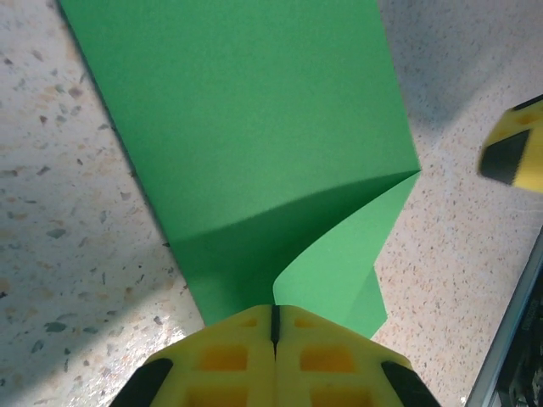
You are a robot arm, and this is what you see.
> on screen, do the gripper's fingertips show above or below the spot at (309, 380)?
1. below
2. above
2.
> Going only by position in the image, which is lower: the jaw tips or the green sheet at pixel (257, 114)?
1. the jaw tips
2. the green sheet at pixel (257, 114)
1.
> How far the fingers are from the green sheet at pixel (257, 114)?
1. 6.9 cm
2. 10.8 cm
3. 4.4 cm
1.
